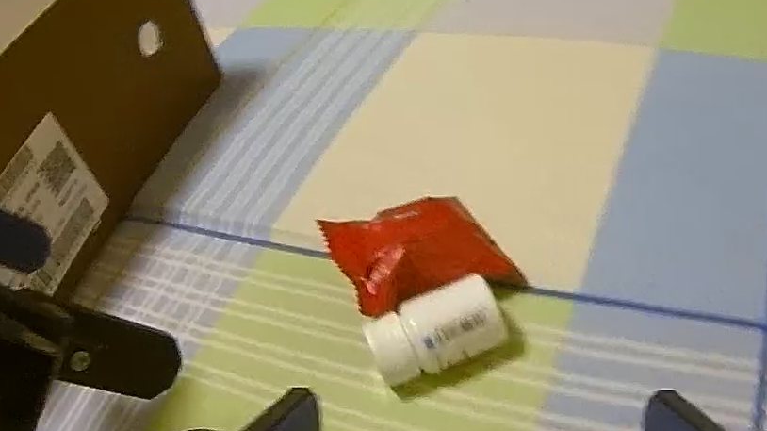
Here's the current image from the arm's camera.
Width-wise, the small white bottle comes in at 27 millimetres.
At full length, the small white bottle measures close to 47 millimetres.
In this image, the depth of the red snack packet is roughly 264 millimetres.
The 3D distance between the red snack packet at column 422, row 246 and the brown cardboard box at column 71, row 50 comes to 200 millimetres.
